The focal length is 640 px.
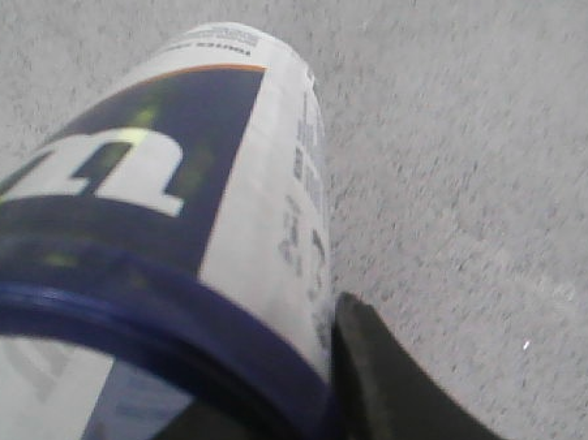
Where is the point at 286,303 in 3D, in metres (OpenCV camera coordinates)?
(-0.001, 0.013, 0.096)

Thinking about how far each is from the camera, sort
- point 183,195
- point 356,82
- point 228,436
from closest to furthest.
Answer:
point 228,436 < point 183,195 < point 356,82

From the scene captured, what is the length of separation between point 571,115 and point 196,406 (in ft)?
1.17

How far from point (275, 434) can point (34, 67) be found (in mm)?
353

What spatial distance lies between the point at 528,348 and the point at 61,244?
30.8 cm

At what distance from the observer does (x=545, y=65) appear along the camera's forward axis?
38.9 centimetres

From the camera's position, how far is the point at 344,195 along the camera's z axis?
0.36 m

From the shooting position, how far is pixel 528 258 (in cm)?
35.5

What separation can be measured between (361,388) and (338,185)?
0.28 m

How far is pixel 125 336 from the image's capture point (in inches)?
3.06

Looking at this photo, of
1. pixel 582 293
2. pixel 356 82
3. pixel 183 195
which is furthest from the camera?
pixel 356 82

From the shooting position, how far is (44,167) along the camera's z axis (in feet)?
0.34

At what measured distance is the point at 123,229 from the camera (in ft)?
0.29

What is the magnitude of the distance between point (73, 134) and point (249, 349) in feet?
0.18

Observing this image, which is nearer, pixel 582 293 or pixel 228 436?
pixel 228 436

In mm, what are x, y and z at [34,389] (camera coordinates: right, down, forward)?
(-56, 37, 144)

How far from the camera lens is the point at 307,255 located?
0.11 meters

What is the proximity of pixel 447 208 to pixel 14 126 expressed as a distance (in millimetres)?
250

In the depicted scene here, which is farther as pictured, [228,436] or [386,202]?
[386,202]

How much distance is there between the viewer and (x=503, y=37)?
39.4 centimetres

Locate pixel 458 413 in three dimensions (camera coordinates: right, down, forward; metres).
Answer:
(0.020, 0.023, 0.078)

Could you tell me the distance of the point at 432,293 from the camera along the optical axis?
0.35 m

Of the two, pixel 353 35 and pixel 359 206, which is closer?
pixel 359 206
